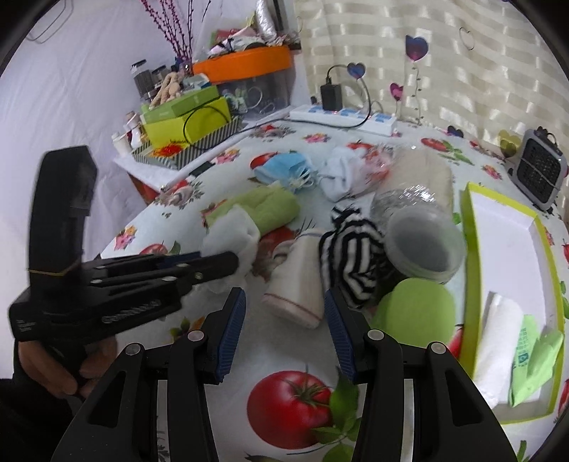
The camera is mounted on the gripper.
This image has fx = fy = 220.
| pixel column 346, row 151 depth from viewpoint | 254 mm |
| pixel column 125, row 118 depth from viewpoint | 700 mm |
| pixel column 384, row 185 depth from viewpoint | 197 mm |
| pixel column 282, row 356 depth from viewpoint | 158 mm |
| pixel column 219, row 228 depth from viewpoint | 166 mm |
